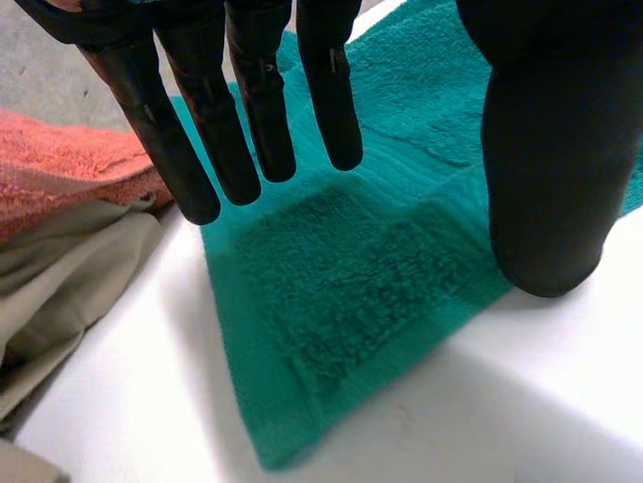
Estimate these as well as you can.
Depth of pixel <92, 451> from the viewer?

11.6 centimeters

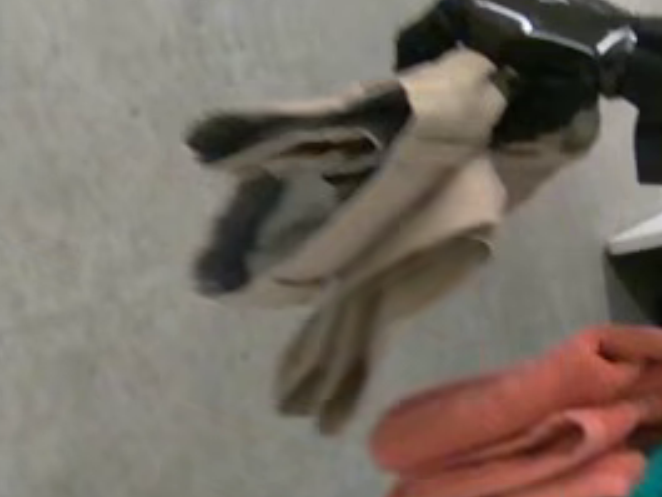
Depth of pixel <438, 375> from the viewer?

125.5 centimeters

